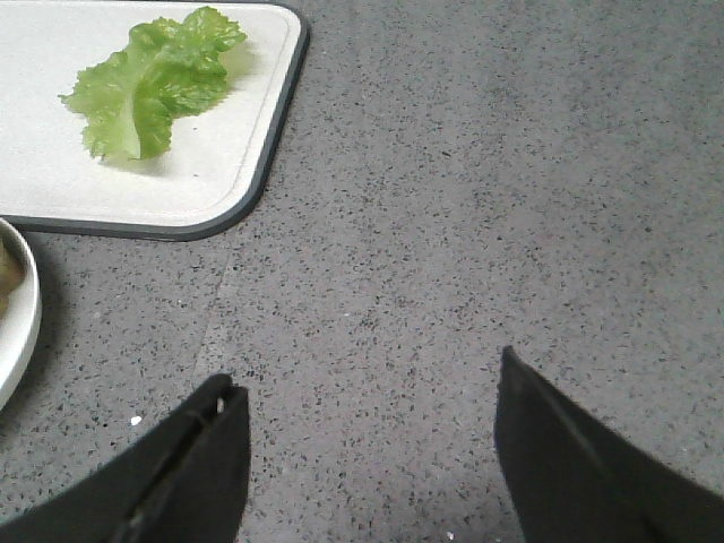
Seen from the wrist camera, the lettuce is offset from the fingertips by 13.8 centimetres to the left.
The left/right gap between the gripper fingers and the plate at (x=20, y=319) measures 18.2 centimetres to the left.
For the fingertips to be even with the plate at (x=20, y=319), the arm must advance 16.7 centimetres.
